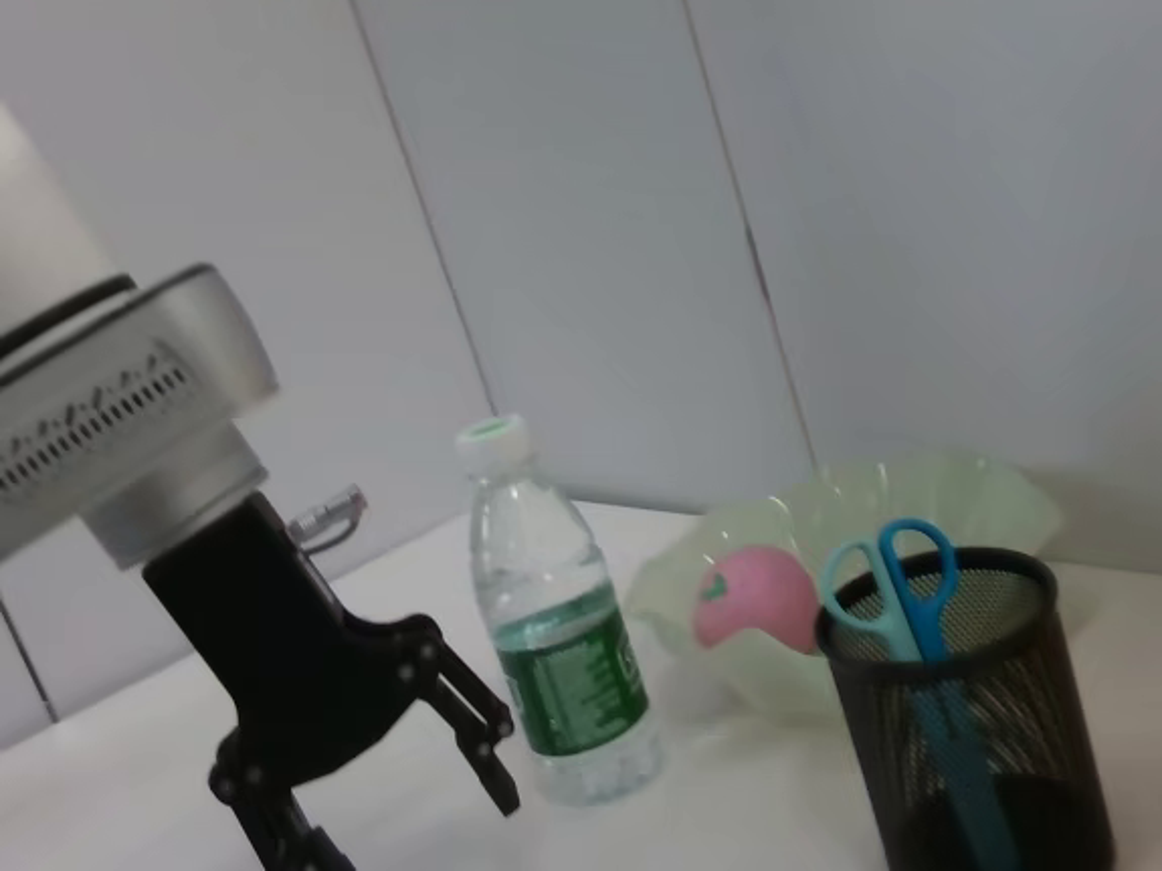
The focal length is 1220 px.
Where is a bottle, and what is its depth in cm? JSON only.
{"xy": [552, 619], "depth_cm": 53.4}
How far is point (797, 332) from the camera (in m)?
0.735
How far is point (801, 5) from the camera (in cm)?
63.7
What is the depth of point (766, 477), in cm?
81.4
